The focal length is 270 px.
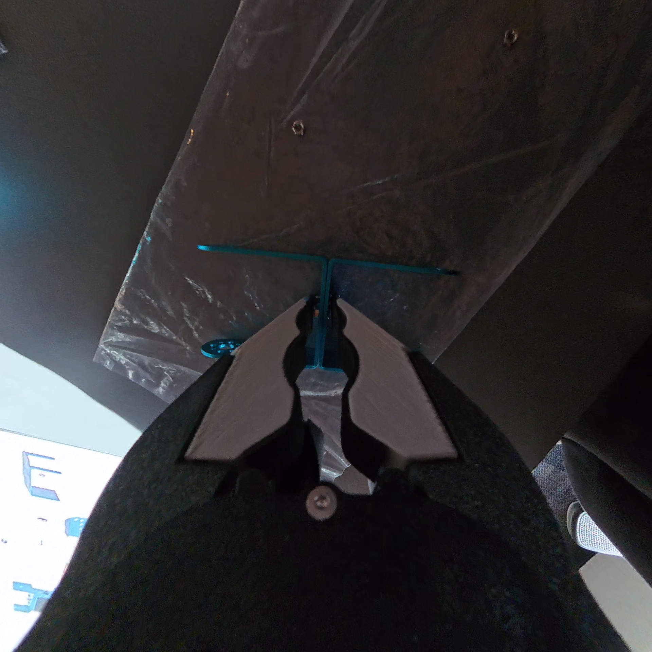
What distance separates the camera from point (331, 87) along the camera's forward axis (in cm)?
12.6

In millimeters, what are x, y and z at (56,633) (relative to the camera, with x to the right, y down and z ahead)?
(-39, 45, 40)

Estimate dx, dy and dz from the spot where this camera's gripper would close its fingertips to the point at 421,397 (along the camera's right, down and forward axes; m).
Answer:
(0.027, 0.035, -0.075)

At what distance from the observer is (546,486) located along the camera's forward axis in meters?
1.088

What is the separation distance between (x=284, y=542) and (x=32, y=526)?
0.295 m

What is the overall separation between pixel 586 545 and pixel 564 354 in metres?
0.384

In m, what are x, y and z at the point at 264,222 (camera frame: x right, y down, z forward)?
(-0.032, -0.055, 0.145)

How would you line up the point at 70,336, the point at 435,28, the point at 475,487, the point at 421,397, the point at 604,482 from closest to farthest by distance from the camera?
the point at 475,487, the point at 421,397, the point at 435,28, the point at 70,336, the point at 604,482

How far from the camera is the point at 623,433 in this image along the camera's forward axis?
0.162 meters

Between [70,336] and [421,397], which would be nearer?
[421,397]

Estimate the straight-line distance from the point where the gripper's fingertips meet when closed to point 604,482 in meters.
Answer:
0.257

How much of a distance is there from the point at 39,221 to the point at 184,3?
129mm

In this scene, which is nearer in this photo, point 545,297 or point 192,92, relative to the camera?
point 192,92

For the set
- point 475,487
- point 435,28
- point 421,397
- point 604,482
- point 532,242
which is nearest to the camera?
point 475,487

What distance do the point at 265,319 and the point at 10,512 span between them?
0.254 metres

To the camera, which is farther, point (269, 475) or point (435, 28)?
point (435, 28)

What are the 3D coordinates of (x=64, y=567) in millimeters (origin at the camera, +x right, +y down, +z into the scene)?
(-208, 193, 218)

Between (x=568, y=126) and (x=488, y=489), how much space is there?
0.164 m

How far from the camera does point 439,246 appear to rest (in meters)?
0.144

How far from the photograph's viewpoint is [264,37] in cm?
12.2

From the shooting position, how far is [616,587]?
1011mm

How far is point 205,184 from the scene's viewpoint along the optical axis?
140mm

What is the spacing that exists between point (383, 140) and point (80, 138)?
0.150 metres

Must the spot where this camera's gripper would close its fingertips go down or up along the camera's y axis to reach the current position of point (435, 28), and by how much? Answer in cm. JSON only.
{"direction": "up", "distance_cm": 11.5}

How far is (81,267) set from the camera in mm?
155

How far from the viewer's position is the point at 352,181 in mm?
137

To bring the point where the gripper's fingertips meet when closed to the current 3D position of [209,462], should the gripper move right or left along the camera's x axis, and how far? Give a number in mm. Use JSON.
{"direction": "left", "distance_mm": 27}
